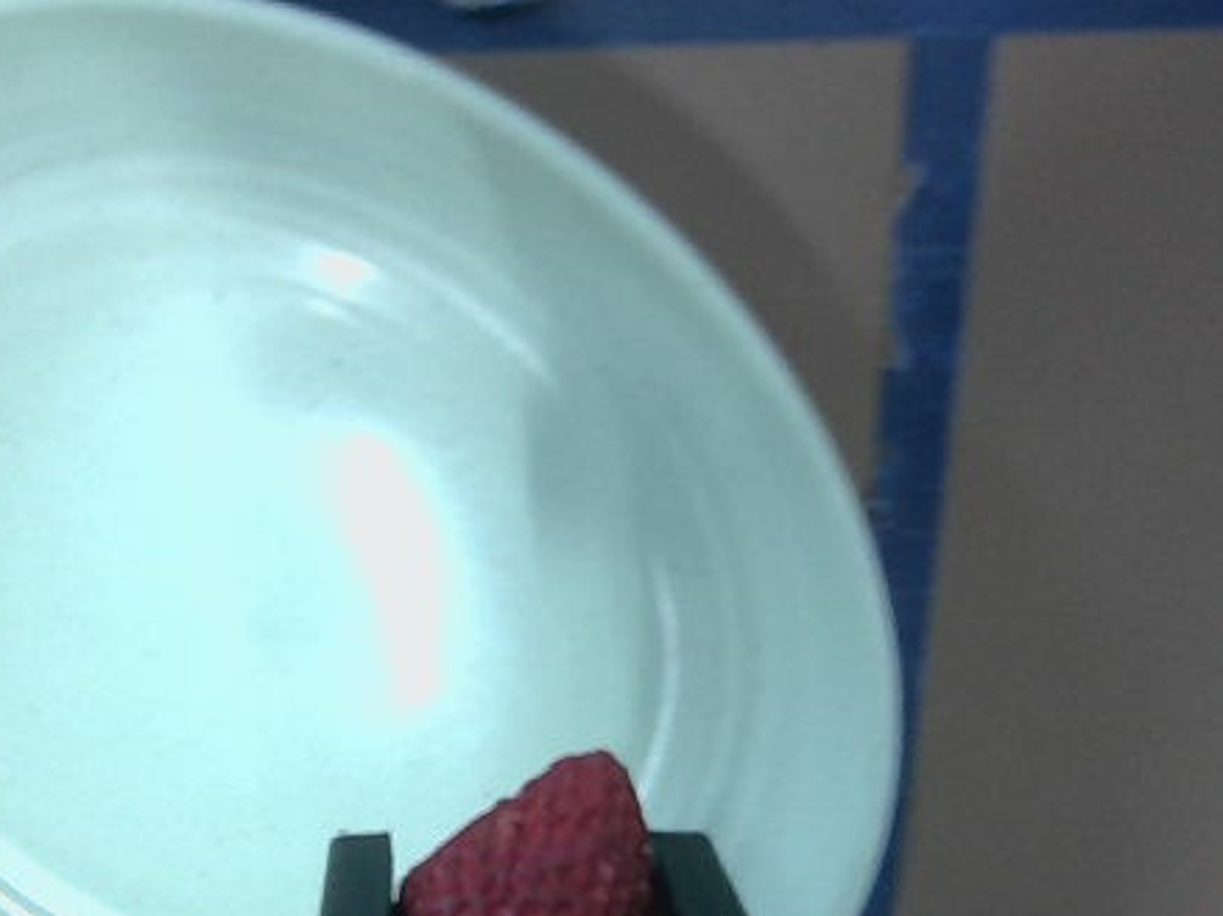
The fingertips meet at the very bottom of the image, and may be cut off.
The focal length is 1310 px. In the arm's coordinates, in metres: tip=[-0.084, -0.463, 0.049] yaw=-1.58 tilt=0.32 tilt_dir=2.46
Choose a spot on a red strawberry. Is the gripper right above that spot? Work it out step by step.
Red strawberry: pixel (529, 914)
Going straight down, the gripper lands at: (524, 913)
Gap right in the image ≈ 0.004 m
Gap up in the image ≈ 0.015 m
Image right, in the arm's axes = (cos(yaw), sin(yaw)) = (cos(-1.58), sin(-1.58)) = (-0.009, -1.000)
Image up, in the arm's axes = (-sin(yaw), cos(yaw)) = (1.000, -0.009)
Move = gap right * image right + gap up * image up = 0.004 * (-0.009, -1.000) + 0.015 * (1.000, -0.009) = (0.015, -0.004) m
Target = tip + move = (-0.084, -0.463) + (0.015, -0.004) = (-0.069, -0.467) m
Distance to move = sqrt(0.015^2 + (-0.004)^2) = 0.016 m
Lined up (within 0.02 m)? 0.016 < 0.02, so yes
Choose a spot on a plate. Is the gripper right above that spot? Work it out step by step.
Plate: pixel (163, 445)
Going straight down, the gripper lands at: (524, 913)
Gap right in the image ≈ -0.061 m
Gap up in the image ≈ 0.040 m
Image right, in the arm's axes = (cos(yaw), sin(yaw)) = (cos(-1.58), sin(-1.58)) = (-0.009, -1.000)
Image up, in the arm's axes = (-sin(yaw), cos(yaw)) = (1.000, -0.009)
Move = gap right * image right + gap up * image up = -0.061 * (-0.009, -1.000) + 0.040 * (1.000, -0.009) = (0.041, 0.061) m
Target = tip + move = (-0.084, -0.463) + (0.041, 0.061) = (-0.043, -0.402) m
Distance to move = sqrt(0.041^2 + 0.061^2) = 0.073 m
Lined up (within 0.02 m)? 0.073 >= 0.02, so no
